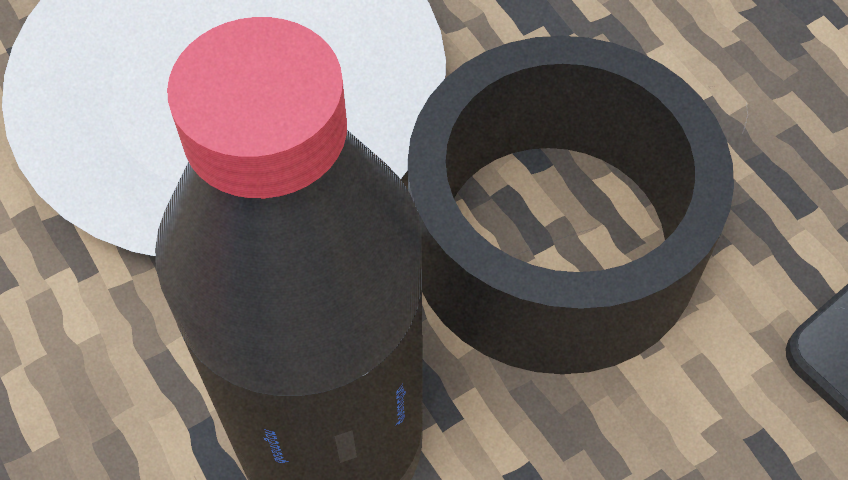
### How far does the bottle at pixel column 292, row 261 sit from the spot at column 292, row 470 in meters?
Best guess: 0.094 meters.

### Please determine how far apart the spot at column 475, row 435 and the spot at column 156, row 71 are. Answer in meters.
About 0.181 meters, straight-line.

### Quick one: how much further out is the spot at column 156, row 71 than the bottle at pixel column 292, row 261 in meters?
Close to 0.203 meters.

### What's the range from the camera to the spot at column 154, row 31 in meters?
Somewhere near 0.420 meters.

### Find which of the spot at column 292, row 470 and the spot at column 475, row 435 lies farther from the camera.
It would be the spot at column 475, row 435.

### Which sits in front relative to the camera, the spot at column 460, row 226 or the spot at column 121, row 84?
The spot at column 460, row 226 is closer.

### How far is the spot at column 347, row 261 from me, looking through this camera in meters?
Somewhere near 0.214 meters.

